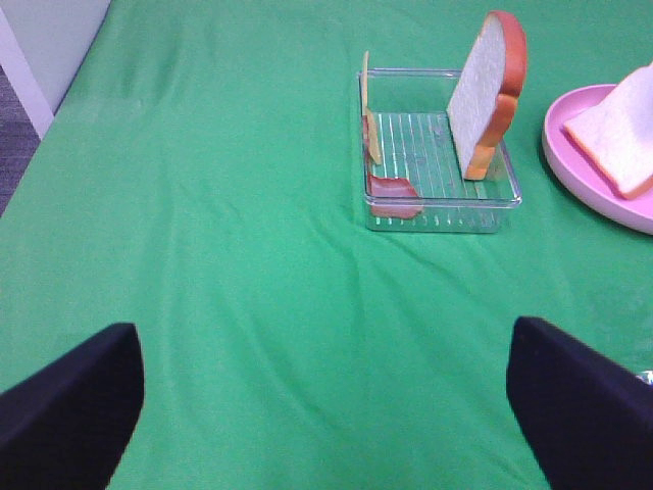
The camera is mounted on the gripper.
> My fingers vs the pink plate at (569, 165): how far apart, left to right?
right 240 mm
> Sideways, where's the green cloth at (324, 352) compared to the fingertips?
right 4 mm
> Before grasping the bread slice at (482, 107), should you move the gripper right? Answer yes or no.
yes
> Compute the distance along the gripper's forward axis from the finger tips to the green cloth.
~223 mm
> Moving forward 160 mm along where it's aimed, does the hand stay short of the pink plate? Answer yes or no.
yes
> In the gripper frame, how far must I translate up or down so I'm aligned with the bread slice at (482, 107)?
up 6 mm
